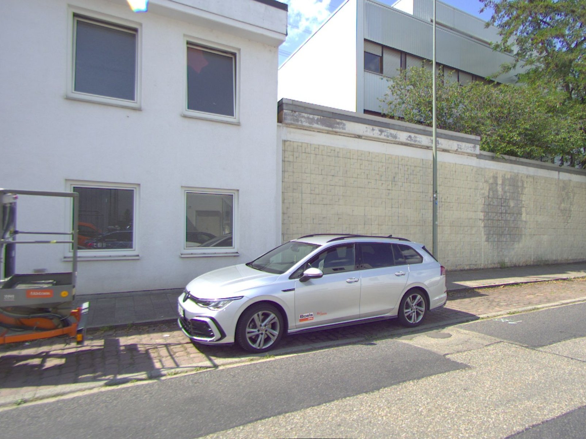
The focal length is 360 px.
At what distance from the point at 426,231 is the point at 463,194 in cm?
209

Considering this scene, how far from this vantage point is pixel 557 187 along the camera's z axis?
14526mm

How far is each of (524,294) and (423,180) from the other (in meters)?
4.34

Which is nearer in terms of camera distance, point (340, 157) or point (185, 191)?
point (185, 191)

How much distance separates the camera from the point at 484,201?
1243 centimetres

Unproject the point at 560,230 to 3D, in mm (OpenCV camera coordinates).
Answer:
(11378, 457, 14564)

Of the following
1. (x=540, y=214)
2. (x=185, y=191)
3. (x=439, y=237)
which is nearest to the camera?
(x=185, y=191)

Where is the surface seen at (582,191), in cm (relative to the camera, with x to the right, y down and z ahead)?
(1313, -122, 1545)

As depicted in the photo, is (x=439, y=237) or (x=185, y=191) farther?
(x=439, y=237)

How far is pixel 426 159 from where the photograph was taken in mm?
11219

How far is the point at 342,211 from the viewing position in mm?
9846

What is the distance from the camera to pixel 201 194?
26.2ft

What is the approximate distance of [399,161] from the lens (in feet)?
35.2

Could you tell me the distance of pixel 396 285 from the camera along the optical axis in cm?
561

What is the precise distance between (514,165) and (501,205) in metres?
1.76

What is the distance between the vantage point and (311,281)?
5.04 m

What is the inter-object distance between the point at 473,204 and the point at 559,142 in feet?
13.9

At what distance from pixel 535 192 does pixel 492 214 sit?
2889 mm

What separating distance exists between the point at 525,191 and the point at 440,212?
4833mm

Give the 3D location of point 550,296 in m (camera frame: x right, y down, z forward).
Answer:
(6.17, 1.78, 8.22)

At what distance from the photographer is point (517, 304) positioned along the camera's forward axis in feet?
23.6

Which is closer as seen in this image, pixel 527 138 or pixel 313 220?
pixel 313 220

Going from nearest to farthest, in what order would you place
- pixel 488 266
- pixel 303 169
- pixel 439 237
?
1. pixel 303 169
2. pixel 439 237
3. pixel 488 266
